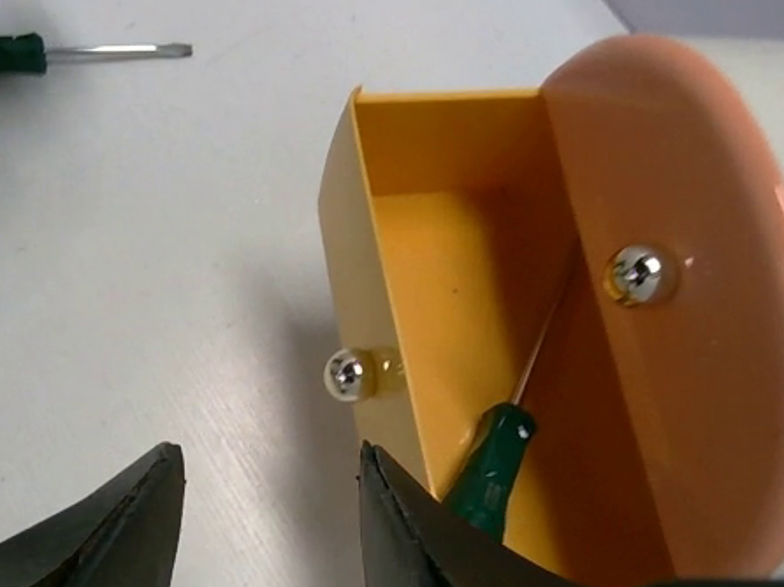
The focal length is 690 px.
1. Please give distance of the screwdriver seen at (x=477, y=498) from the shiny knob seen at (x=640, y=276). Use a full sentence.
The distance separating the screwdriver seen at (x=477, y=498) and the shiny knob seen at (x=640, y=276) is roughly 0.109 metres.
2. How wide should I open the fingers to get around the shiny knob seen at (x=640, y=276)? Use a full sentence.
The true width of the shiny knob seen at (x=640, y=276) is 0.022 metres.
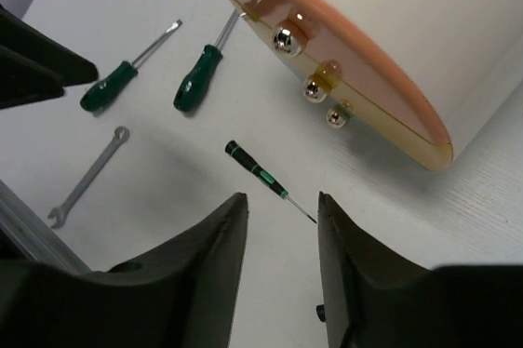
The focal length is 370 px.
3. Please give distance of the screwdriver handle seen at (x=193, y=89) from the wrench seen at (x=59, y=213). Use a full sentence.
The distance separating the screwdriver handle seen at (x=193, y=89) and the wrench seen at (x=59, y=213) is roughly 0.288 metres.
4. How wide should I open the fingers to get around the screwdriver handle seen at (x=193, y=89)? Use a full sentence.
The true width of the screwdriver handle seen at (x=193, y=89) is 0.030 metres.
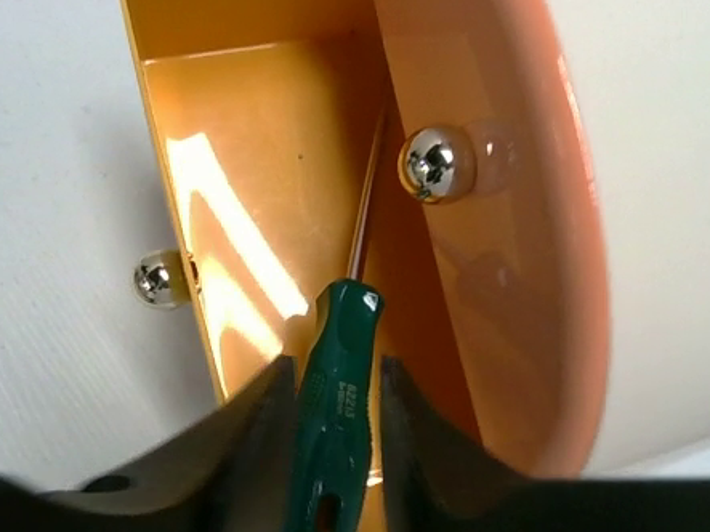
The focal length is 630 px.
5. Please give distance of the shiny knob seen at (x=438, y=159) from the screwdriver seen at (x=332, y=436). Use a full sentence.
The distance separating the shiny knob seen at (x=438, y=159) and the screwdriver seen at (x=332, y=436) is roughly 0.084 metres.
